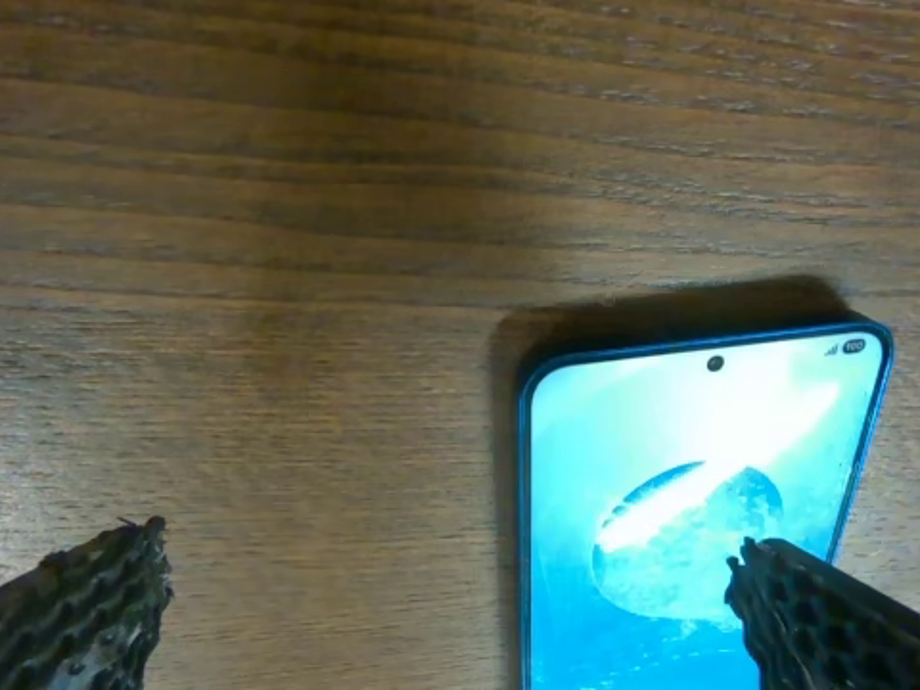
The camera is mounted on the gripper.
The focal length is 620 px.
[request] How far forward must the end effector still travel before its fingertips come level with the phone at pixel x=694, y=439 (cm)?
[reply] 3.3
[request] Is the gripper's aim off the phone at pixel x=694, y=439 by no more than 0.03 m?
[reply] No.
